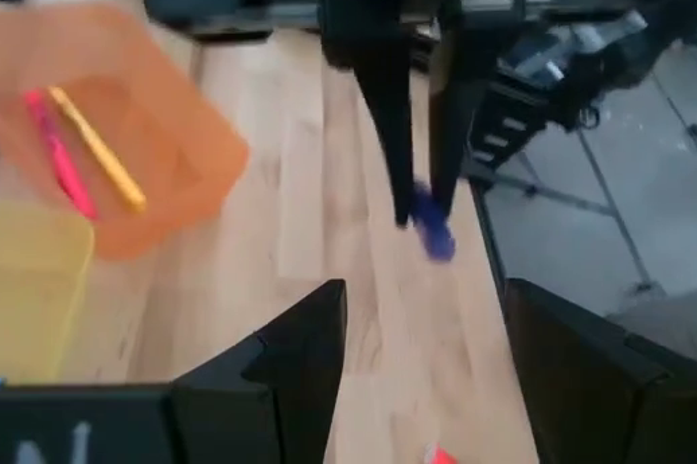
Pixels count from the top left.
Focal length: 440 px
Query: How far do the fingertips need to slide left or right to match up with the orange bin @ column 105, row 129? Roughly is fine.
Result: 25 centimeters to the left.
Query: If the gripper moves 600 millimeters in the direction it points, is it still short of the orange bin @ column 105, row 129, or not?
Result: Nope.
